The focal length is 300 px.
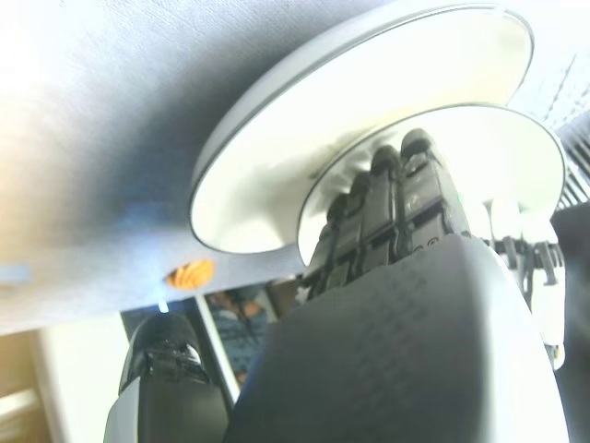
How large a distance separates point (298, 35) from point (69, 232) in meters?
0.141

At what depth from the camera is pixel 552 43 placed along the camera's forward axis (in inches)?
7.53

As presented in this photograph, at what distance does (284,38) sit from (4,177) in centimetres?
11.1

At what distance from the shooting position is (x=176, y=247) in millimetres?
226

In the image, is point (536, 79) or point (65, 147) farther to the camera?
point (536, 79)

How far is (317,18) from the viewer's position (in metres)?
0.107

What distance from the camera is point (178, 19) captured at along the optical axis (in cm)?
8.6

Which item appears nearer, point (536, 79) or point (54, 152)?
point (54, 152)

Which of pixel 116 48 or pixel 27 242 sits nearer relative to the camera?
pixel 116 48

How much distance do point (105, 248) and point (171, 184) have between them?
66 mm

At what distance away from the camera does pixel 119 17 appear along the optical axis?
7.9 cm

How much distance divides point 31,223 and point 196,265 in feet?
0.471

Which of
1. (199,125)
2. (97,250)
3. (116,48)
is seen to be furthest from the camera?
(97,250)

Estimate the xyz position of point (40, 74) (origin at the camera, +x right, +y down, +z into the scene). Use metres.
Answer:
(-0.076, -0.045, 0.081)

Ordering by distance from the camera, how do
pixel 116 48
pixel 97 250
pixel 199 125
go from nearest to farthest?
pixel 116 48 < pixel 199 125 < pixel 97 250

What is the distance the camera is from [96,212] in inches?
5.74

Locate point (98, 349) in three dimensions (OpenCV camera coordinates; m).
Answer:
(-0.347, 0.181, 0.480)

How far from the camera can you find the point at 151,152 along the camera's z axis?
12.8cm

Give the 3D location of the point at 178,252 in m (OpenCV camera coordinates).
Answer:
(-0.106, 0.013, 0.235)

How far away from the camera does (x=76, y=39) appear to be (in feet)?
0.256

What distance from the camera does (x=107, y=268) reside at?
20.2cm

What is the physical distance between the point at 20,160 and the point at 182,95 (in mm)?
59
